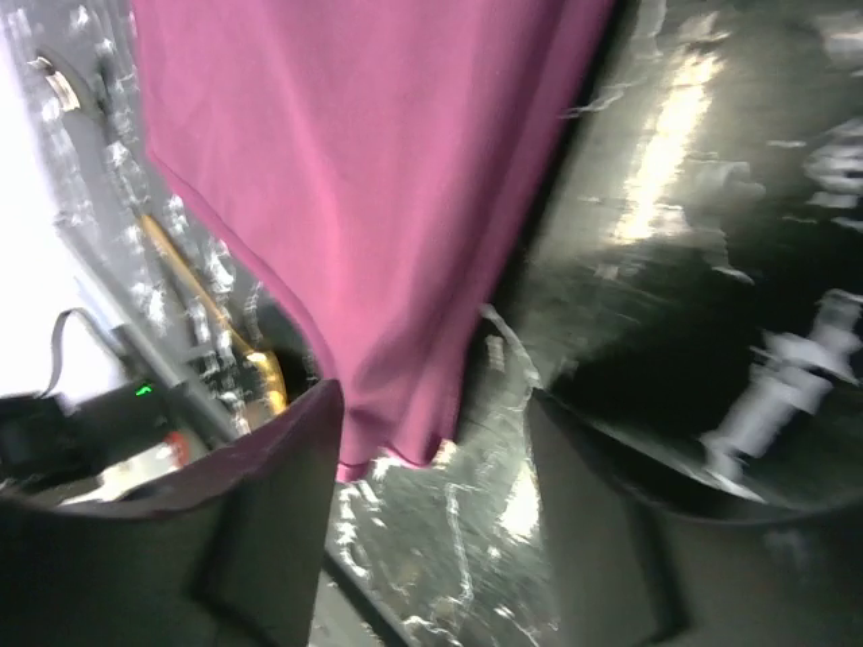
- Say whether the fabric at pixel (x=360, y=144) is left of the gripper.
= Yep
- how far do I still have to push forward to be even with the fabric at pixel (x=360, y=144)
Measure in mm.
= 65
